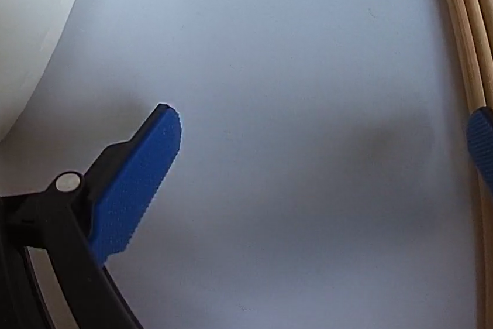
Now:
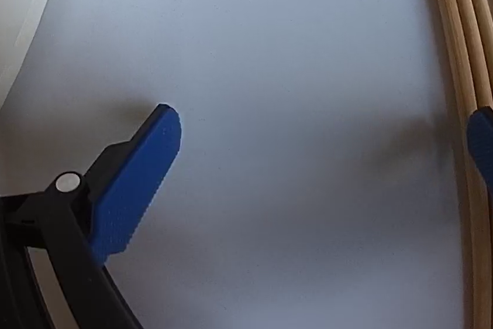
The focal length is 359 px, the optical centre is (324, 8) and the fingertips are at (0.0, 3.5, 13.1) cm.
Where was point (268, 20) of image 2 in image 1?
[286, 30]
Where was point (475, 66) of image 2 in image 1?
[484, 72]
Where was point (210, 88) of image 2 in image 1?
[224, 95]
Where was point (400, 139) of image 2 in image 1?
[406, 141]
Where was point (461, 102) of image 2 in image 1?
[472, 106]
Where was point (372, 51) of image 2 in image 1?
[386, 60]
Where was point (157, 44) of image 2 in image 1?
[179, 52]
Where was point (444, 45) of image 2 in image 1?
[455, 54]
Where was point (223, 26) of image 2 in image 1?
[242, 35]
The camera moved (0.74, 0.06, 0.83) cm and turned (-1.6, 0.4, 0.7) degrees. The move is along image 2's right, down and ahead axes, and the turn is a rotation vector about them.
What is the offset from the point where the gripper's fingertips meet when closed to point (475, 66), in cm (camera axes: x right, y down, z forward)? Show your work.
Match in image 1: (484, 72)
Lens distortion: too large to triangulate
Depth by eye ≈ 12.5 cm
Right of the camera ≈ 5.6 cm
Down from the camera ≈ 2.2 cm
Offset = (right, down, depth) - fingertips = (5.6, 2.2, 12.5) - (0.0, 3.5, 13.1) = (5.6, -1.3, -0.6) cm
Would closing now pinch that exact spot? no
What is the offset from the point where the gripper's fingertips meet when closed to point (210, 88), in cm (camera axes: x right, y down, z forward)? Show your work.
Match in image 1: (224, 95)
Lens distortion: too large to triangulate
Depth by eye ≈ 12.5 cm
Right of the camera ≈ -4.2 cm
Down from the camera ≈ 3.0 cm
Offset = (right, down, depth) - fingertips = (-4.2, 3.0, 12.5) - (0.0, 3.5, 13.1) = (-4.2, -0.5, -0.6) cm
Would closing now pinch that exact spot? maybe
